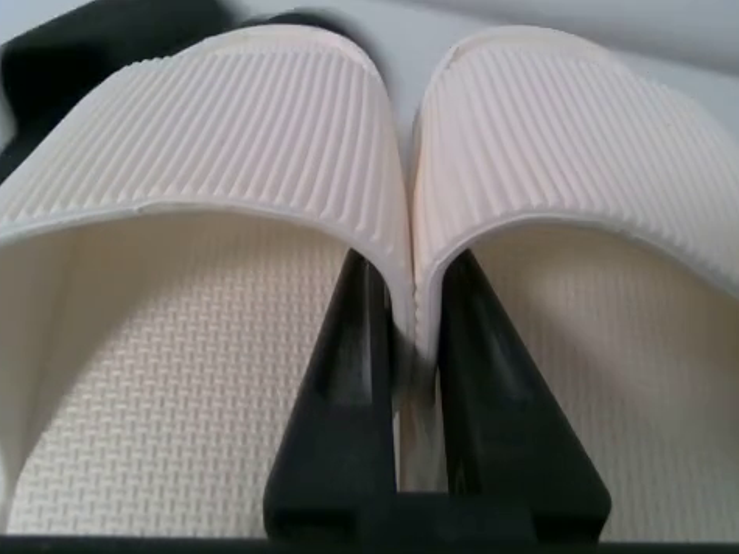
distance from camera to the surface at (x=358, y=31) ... 0.35 m
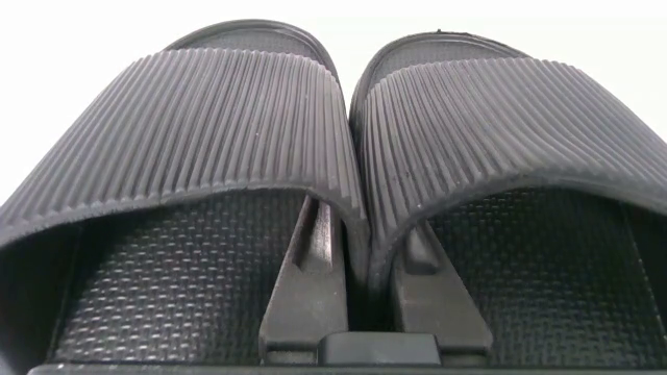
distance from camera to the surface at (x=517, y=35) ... 0.23 m
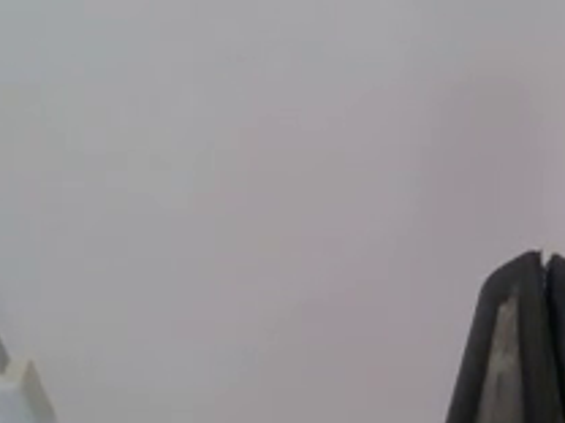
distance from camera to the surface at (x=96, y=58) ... 0.74 m
